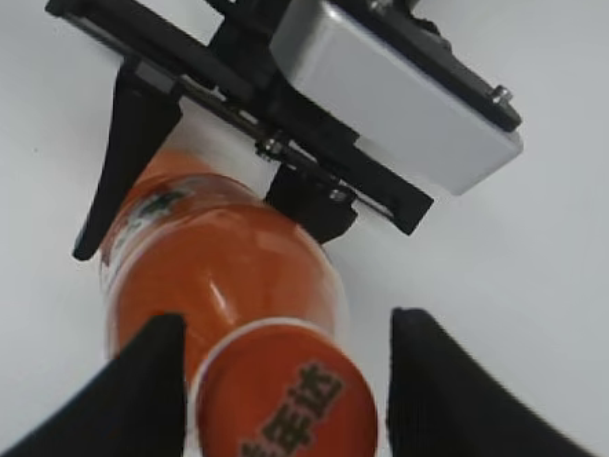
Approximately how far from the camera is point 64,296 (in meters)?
0.328

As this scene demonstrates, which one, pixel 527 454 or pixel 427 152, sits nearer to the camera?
pixel 527 454

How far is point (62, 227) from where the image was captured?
1.056ft

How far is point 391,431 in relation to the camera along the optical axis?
0.403 feet

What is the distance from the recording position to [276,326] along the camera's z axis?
10.9 cm

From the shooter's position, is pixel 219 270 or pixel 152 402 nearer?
pixel 152 402

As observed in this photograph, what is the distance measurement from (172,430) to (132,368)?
14 mm

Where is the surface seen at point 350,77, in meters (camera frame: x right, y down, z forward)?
(0.011, -0.037, 0.167)

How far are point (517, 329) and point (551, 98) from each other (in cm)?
13.9

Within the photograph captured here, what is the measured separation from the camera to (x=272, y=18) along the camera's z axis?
8.58 inches

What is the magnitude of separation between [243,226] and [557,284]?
31.1 centimetres

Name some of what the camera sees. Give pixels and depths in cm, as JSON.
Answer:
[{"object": "ribbed cap", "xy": [285, 438], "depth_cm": 10.4}]

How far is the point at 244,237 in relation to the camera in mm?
151

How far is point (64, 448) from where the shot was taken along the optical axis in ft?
0.257

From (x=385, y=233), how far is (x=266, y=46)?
17.9 centimetres

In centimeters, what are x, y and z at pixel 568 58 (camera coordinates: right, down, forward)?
(15.3, -9.9, 39.5)

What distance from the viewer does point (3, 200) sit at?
312 mm

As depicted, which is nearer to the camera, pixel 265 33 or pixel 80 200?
pixel 265 33
